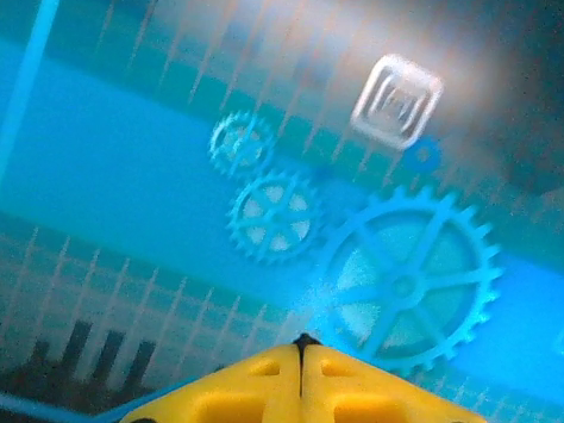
dist the surface at (407, 230) to the surface at (136, 304) (cm): 36.8
depth reading for the surface at (44, 147) (cm): 53.7
distance the surface at (515, 399) to the surface at (369, 162) (cm): 45.5
nearest to cam (the surface at (515, 399)|the surface at (407, 230)): surface at (407, 230)
the surface at (136, 304) observed depth (cm): 60.5
depth reading for the surface at (496, 380) (cm): 69.9
the surface at (369, 162) range from camera (cm): 58.3
the surface at (500, 86) depth from viewpoint (cm): 57.0
